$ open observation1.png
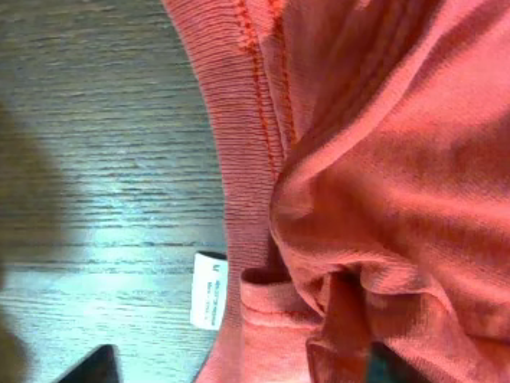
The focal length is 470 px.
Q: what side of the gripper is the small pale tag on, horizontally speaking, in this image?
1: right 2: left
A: 2
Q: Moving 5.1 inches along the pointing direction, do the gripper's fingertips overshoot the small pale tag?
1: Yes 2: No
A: 1
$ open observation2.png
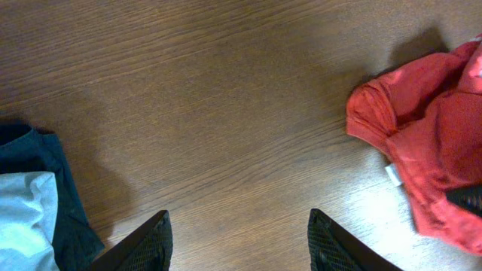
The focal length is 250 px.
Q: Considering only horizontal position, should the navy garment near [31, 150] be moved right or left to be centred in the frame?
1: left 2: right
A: 2
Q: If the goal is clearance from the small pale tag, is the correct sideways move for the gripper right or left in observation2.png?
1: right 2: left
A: 2
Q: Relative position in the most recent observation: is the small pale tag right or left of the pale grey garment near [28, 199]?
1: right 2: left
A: 1
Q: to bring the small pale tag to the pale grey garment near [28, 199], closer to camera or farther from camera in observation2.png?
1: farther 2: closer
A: 2
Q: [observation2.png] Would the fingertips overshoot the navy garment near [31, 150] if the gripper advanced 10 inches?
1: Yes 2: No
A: 1
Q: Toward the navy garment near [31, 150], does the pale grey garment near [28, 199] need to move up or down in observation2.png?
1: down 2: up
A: 2
